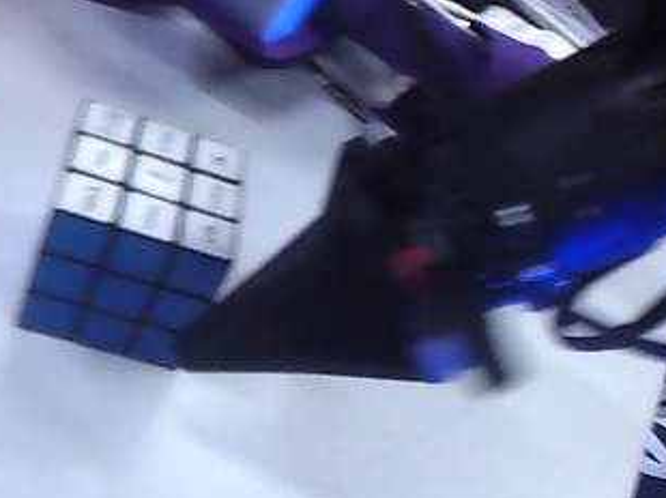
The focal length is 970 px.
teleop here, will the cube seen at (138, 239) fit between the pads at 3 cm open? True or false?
False.
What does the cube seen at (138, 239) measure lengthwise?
7.7 cm.
